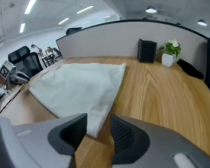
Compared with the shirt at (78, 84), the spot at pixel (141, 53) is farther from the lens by 83 millimetres.
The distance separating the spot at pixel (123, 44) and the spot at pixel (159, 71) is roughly 282 millimetres.
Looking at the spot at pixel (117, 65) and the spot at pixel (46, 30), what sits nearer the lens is the spot at pixel (117, 65).
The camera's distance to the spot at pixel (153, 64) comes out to 320 millimetres.
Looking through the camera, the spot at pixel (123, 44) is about 405 millimetres away.
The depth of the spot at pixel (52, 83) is 272 millimetres.
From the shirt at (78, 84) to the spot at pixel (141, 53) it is 351 millimetres.
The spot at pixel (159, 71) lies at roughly 262 millimetres from the camera.
